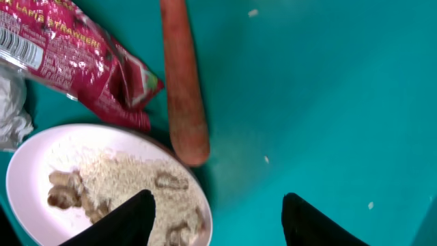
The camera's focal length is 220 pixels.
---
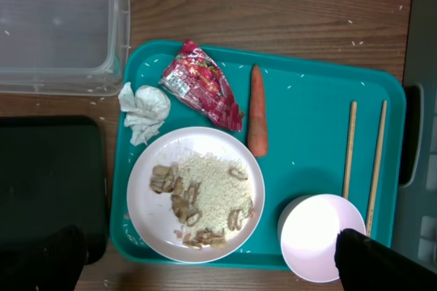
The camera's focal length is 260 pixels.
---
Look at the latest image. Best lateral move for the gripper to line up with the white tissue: left.
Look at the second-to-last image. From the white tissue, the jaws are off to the right as seen in the photo.
